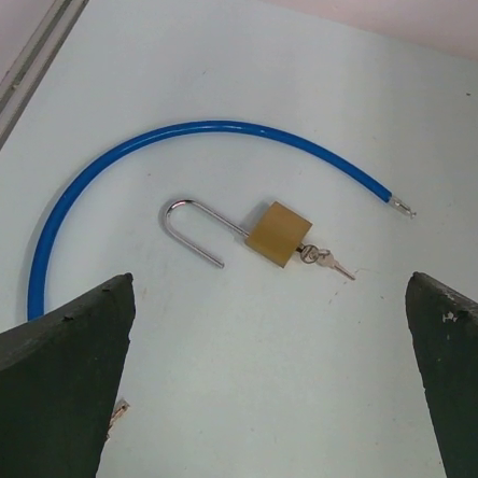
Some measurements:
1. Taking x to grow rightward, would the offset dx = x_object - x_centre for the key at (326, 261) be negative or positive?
positive
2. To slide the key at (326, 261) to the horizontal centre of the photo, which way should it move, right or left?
left
